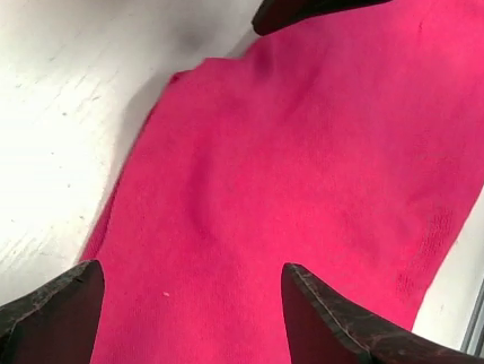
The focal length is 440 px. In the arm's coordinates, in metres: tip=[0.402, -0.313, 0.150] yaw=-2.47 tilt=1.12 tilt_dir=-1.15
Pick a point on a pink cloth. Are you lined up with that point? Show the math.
Pink cloth: at (331, 150)
Where the gripper would land if lowered straight down: (102, 284)
Error right in the image ~ 0.168 m
Error up in the image ~ 0.104 m
Image right, in the arm's axes = (cos(yaw), sin(yaw)) = (cos(-2.47), sin(-2.47)) = (-0.783, -0.622)
Image up, in the arm's axes = (-sin(yaw), cos(yaw)) = (0.622, -0.783)
Move = error right * image right + error up * image up = 0.168 * (-0.783, -0.622) + 0.104 * (0.622, -0.783) = (-0.067, -0.186) m
New position = tip + move = (0.402, -0.313) + (-0.067, -0.186) = (0.335, -0.499) m
Distance to move = sqrt((-0.067)**2 + (-0.186)**2) = 0.198 m
Lined up (within 0.02 m)? 0.198 >= 0.02, so no
